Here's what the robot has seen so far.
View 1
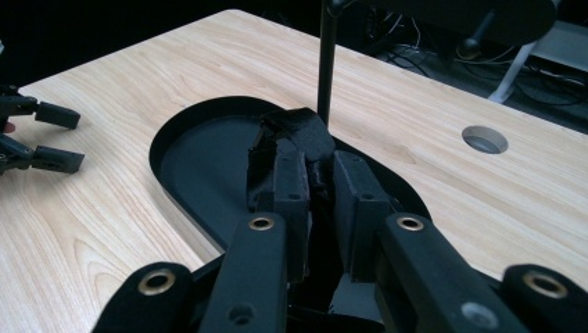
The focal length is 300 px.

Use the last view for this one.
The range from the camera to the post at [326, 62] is 238 mm.
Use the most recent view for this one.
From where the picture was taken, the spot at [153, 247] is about 261 mm away.
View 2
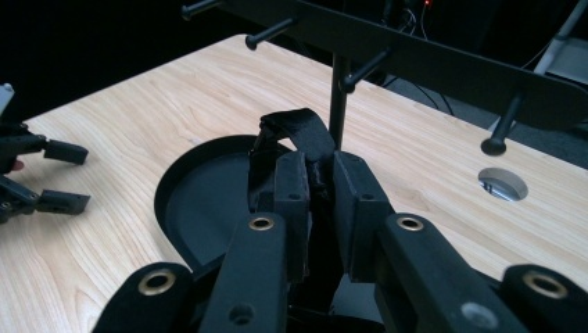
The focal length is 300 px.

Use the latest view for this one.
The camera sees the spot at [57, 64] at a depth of 711 mm.
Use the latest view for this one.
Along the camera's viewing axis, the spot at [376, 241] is 77 mm out.
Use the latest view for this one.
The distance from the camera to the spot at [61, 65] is 719 mm.
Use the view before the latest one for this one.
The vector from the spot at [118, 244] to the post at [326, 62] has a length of 236 mm.
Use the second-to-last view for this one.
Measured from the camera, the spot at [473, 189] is 298 mm away.
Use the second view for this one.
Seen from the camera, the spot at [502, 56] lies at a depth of 1623 mm.
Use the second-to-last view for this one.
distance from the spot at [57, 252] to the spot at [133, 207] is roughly 68 mm
